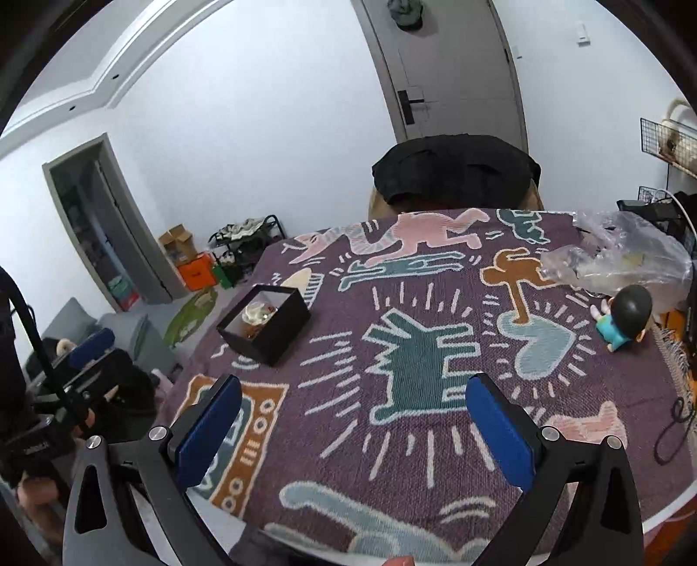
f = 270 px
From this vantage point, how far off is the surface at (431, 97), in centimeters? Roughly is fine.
125 centimeters
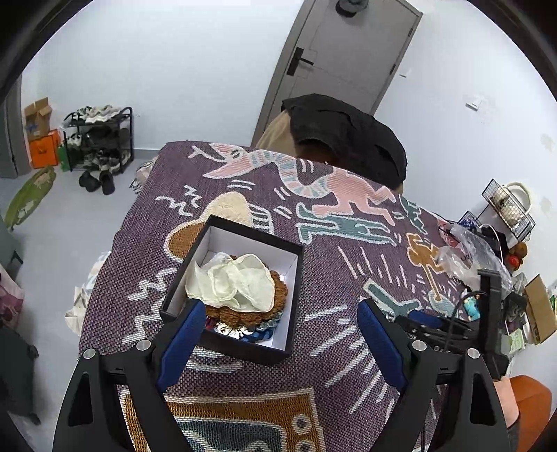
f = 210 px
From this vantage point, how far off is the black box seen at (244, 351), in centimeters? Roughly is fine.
16 centimeters
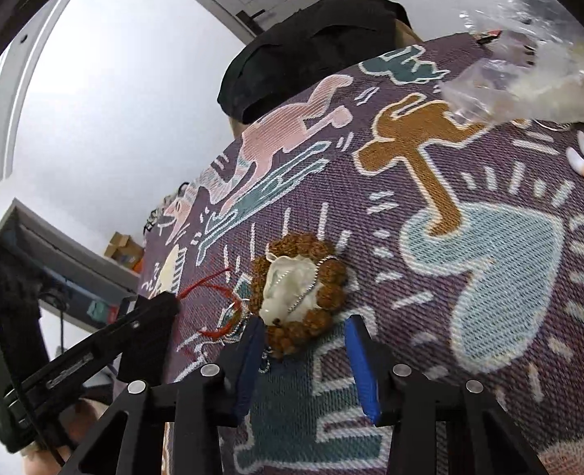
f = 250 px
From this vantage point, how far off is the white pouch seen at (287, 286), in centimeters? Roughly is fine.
18 centimeters
